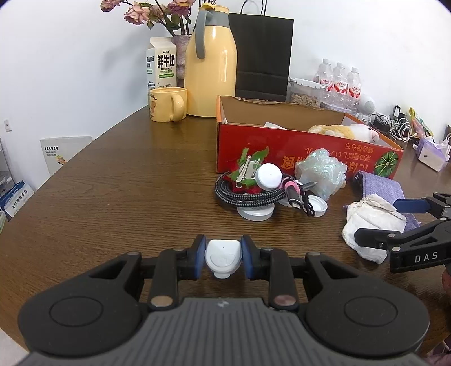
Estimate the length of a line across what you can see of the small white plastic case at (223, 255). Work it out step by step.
Actual size ≈ 2.5 cm
Opposite edges: (223, 239), (223, 279)
Apparent size = 279 - 239 = 40 px
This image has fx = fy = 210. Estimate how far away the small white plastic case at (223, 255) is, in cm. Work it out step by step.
Distance from the camera = focal length * actual size / apparent size = 210 * 2.5 / 40 = 13.1 cm
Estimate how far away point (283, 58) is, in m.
0.54
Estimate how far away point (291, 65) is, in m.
0.65
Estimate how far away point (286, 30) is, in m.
0.49
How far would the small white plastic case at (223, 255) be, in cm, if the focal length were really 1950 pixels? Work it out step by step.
Distance from the camera = focal length * actual size / apparent size = 1950 * 2.5 / 40 = 121.9 cm
